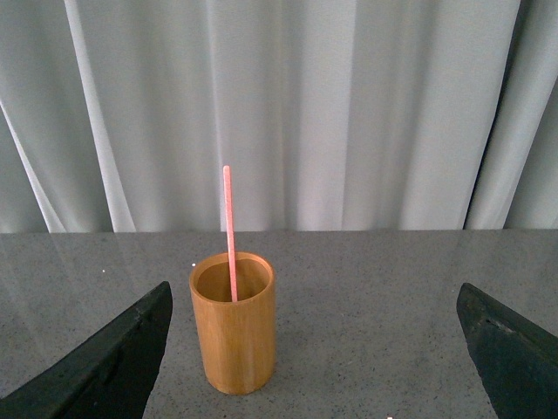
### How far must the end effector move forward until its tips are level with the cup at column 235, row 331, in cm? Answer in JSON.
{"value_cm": 14.9}

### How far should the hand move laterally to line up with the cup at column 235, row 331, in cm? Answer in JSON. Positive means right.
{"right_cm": -4.9}

